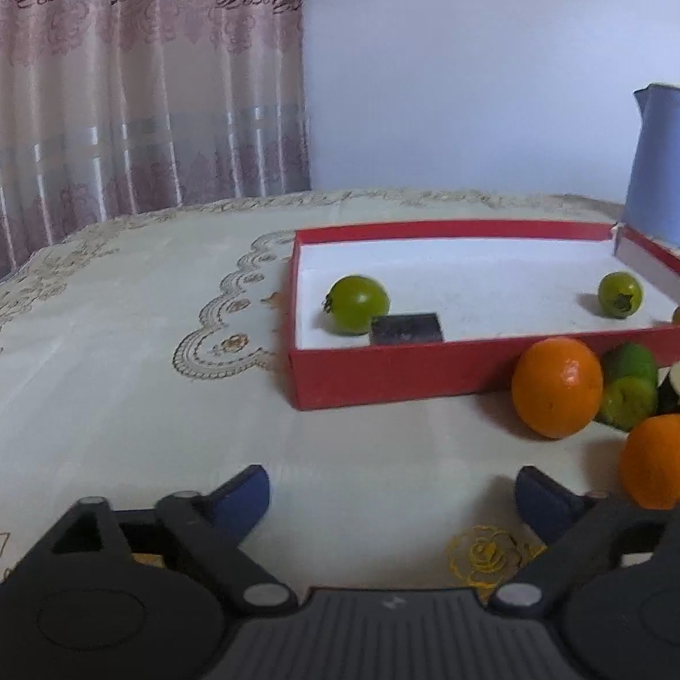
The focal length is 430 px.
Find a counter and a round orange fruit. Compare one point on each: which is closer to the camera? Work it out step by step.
Counter: pixel (117, 359), depth ≈ 23.6 cm
Round orange fruit: pixel (557, 386), depth ≈ 16.6 cm
Comparison: 16.6 < 23.6
Closer to the camera: round orange fruit
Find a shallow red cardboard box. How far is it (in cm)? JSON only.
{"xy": [406, 370], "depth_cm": 19.2}
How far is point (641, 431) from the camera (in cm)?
14.6
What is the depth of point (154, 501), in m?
0.15
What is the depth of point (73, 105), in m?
0.54
